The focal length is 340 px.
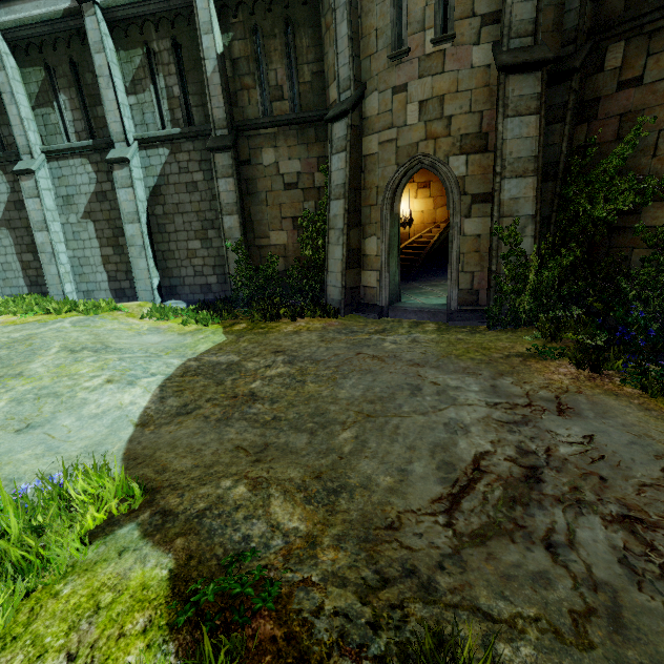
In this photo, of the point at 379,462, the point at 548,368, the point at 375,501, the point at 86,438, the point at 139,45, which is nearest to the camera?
the point at 375,501

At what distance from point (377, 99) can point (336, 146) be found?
1.47 meters

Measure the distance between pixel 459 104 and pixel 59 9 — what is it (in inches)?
496

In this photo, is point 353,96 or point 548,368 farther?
point 353,96

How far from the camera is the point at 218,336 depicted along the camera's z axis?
8.53m

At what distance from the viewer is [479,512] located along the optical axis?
2944mm

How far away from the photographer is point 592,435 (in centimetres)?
381

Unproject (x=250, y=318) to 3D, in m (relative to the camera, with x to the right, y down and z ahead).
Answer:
(-2.31, -0.37, 9.51)

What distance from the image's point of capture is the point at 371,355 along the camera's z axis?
6.56 meters

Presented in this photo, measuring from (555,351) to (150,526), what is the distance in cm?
658

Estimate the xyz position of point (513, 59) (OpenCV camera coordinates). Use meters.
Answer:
(3.56, -5.37, 6.63)

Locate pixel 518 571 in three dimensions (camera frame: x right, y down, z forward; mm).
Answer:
(1299, 1666, 2348)

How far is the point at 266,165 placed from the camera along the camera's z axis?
11.1 meters

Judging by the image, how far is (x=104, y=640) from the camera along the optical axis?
184 centimetres

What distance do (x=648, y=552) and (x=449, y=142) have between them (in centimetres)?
802

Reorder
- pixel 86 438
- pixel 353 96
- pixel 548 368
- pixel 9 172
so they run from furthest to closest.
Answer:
pixel 9 172 > pixel 353 96 > pixel 548 368 > pixel 86 438

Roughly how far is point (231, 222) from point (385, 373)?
8.13 metres

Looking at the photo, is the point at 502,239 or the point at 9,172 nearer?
the point at 502,239

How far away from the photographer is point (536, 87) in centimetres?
677

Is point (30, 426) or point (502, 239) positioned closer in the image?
point (30, 426)

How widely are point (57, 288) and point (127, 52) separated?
8.48 meters

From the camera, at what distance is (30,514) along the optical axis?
2722mm

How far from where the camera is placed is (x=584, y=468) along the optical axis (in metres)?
3.35
